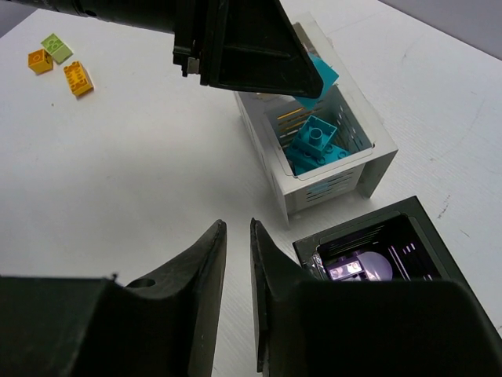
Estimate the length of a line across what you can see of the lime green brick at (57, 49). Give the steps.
True size ≈ 5.1 cm
Edges: (46, 38), (66, 58)
Size in pixels = √((66 − 46)² + (58 − 38)²) = 28 px
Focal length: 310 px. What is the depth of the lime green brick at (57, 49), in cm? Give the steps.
Distance from the camera = focal length × true size ÷ size in pixels = 310 × 5.1 ÷ 28 = 56.5 cm
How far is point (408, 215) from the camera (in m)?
0.240
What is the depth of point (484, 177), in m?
0.365
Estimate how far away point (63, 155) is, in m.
0.490
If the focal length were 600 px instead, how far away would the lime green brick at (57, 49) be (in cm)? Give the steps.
Distance from the camera = focal length × true size ÷ size in pixels = 600 × 5.1 ÷ 28 = 109.3 cm
